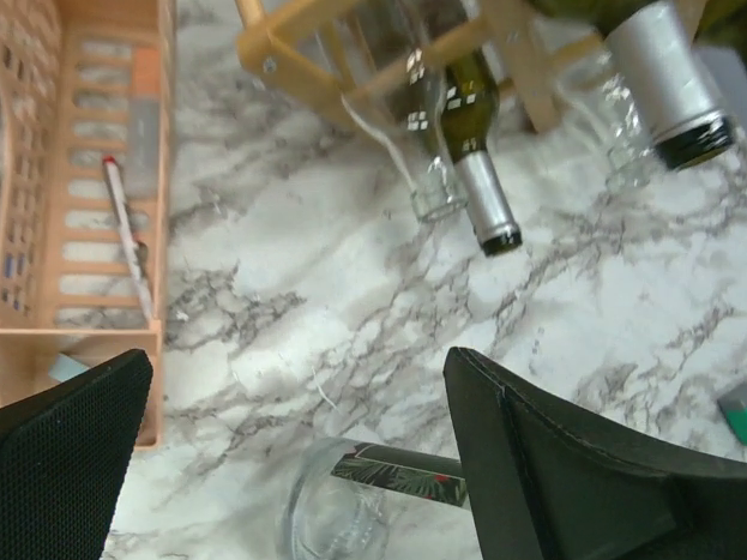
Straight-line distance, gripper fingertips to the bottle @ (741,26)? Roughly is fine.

Approximately 45 cm.

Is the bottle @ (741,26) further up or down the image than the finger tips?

Up.

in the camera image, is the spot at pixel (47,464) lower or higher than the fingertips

Lower.

